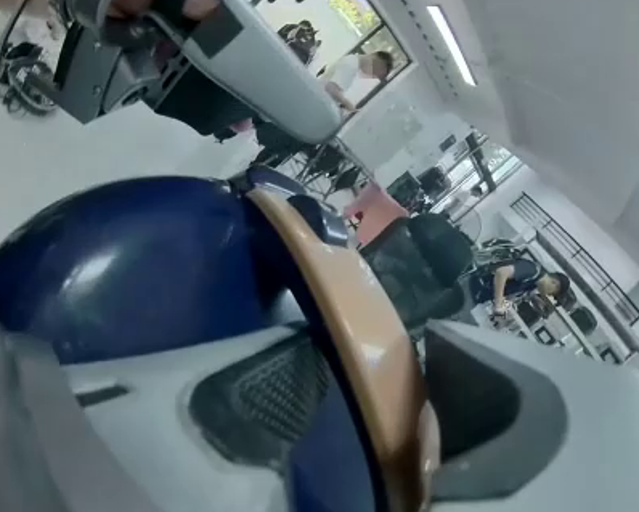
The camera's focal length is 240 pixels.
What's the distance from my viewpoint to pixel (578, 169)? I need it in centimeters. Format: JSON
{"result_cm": 167.0}
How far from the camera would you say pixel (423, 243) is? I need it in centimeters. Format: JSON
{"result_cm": 95.6}
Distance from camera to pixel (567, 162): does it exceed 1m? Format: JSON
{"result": true}
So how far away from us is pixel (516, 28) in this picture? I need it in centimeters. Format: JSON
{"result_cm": 103.3}
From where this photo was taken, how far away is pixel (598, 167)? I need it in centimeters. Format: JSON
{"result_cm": 133.7}
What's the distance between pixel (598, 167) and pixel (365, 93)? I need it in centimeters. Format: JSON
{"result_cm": 361.2}
